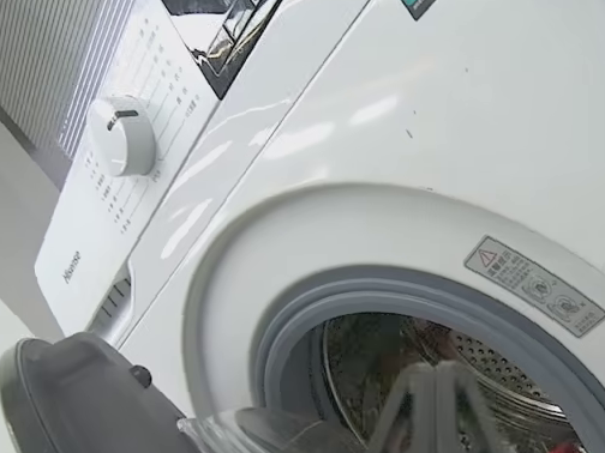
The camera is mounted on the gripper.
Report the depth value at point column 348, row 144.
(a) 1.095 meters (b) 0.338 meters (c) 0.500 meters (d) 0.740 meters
(b)
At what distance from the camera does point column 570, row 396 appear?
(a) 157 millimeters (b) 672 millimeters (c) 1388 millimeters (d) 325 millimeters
(d)
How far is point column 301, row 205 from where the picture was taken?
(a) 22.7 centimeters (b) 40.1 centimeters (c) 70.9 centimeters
(b)
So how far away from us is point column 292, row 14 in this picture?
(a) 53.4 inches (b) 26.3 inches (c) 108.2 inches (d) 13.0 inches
(d)
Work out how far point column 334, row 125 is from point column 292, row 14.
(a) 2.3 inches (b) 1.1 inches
(a)
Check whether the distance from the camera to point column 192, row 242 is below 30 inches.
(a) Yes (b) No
(a)
